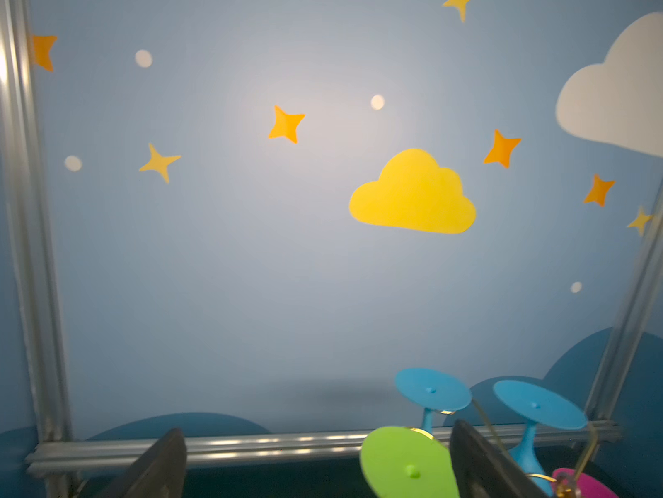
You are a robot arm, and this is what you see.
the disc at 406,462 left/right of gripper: right
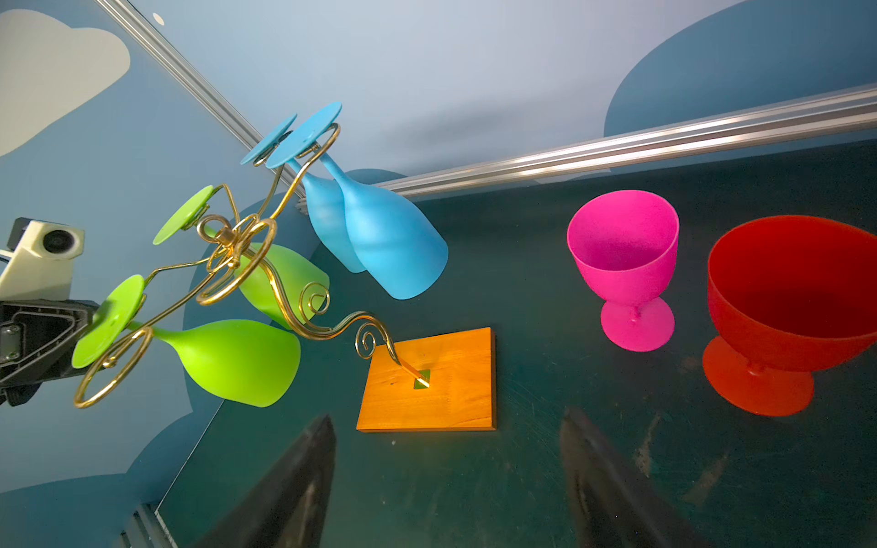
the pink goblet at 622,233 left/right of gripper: right
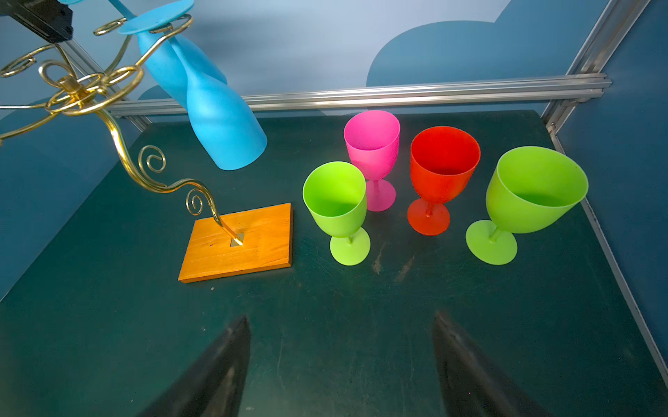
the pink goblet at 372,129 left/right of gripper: right
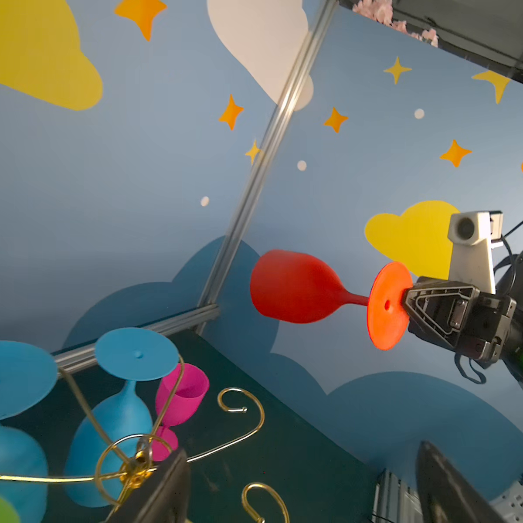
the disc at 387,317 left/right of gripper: right
